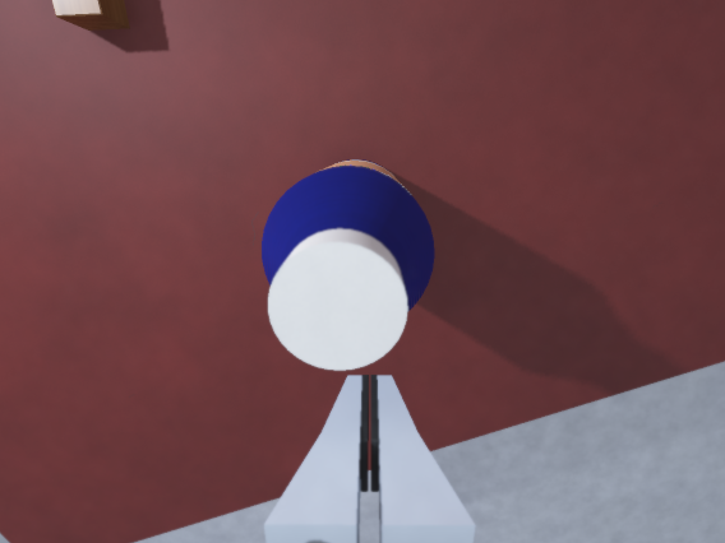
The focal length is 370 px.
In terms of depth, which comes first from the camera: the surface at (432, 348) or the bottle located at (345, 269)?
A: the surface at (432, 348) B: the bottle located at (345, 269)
B
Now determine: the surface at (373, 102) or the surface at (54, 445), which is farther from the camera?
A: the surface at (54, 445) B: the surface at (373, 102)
A
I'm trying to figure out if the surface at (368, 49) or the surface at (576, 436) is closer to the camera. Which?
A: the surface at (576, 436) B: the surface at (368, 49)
B
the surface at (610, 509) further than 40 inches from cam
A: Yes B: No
A
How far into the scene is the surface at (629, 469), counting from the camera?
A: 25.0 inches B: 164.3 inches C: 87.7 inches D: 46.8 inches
D
